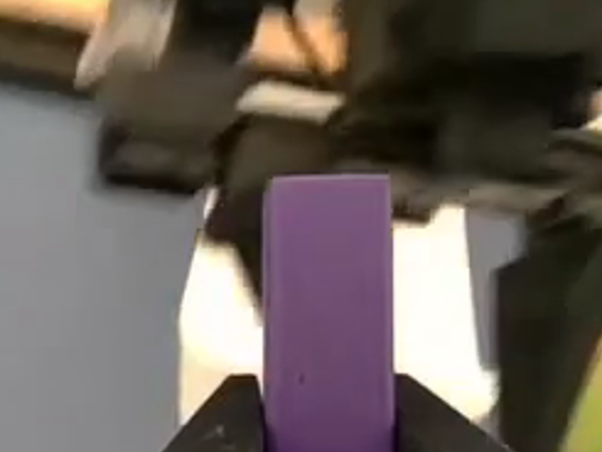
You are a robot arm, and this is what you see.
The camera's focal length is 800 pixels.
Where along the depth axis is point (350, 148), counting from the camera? About 18.9 centimetres from the camera.
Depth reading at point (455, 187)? Maybe 19.4 centimetres.
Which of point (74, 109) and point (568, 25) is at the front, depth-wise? I'd say point (568, 25).
